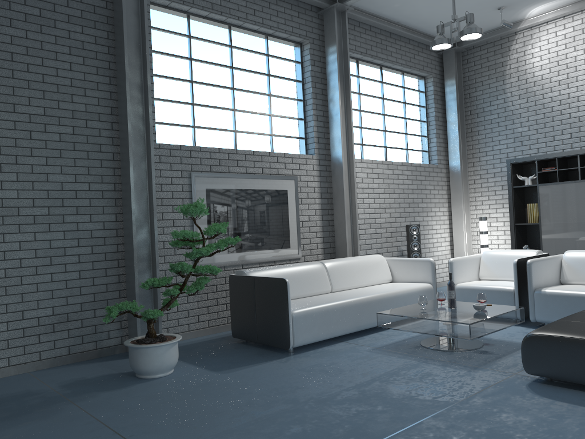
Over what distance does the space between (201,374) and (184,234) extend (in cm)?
108

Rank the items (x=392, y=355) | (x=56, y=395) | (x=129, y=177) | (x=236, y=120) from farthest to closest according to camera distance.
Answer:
(x=236, y=120), (x=129, y=177), (x=392, y=355), (x=56, y=395)

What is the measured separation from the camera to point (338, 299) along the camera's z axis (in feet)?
15.7

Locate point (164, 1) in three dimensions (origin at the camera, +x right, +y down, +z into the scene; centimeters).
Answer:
(-133, -226, 526)

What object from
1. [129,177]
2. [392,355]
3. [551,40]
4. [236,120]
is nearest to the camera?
[392,355]

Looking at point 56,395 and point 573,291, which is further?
point 573,291

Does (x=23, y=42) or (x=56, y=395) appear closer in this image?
(x=56, y=395)

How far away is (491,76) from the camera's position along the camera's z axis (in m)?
8.16

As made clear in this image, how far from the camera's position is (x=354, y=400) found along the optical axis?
3.14 m

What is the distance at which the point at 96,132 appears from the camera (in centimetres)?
467

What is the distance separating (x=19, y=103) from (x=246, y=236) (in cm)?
258

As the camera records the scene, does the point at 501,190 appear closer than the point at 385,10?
No

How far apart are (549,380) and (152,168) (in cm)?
363

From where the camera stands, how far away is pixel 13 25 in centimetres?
426

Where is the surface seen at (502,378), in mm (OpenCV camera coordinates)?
(1416, 1073, 3416)

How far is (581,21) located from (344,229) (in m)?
4.54

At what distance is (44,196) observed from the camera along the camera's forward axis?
436 centimetres

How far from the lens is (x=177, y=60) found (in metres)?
5.49

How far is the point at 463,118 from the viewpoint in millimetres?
8424

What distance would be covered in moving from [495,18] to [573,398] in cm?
612

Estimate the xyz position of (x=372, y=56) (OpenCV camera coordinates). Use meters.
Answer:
(1.16, -2.36, 7.36)

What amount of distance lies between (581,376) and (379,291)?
2359 millimetres

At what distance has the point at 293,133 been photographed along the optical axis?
655 cm
